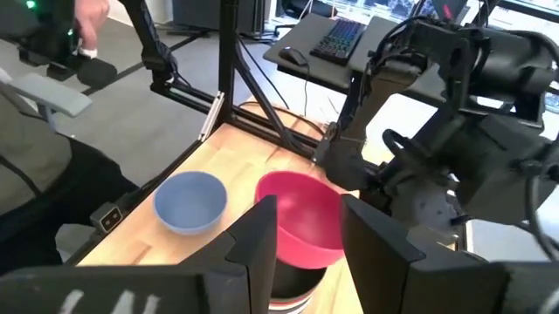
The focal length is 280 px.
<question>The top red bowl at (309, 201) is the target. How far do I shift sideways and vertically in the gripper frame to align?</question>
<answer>26 mm right; 152 mm down</answer>
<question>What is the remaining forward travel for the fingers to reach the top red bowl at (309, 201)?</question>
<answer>274 mm</answer>
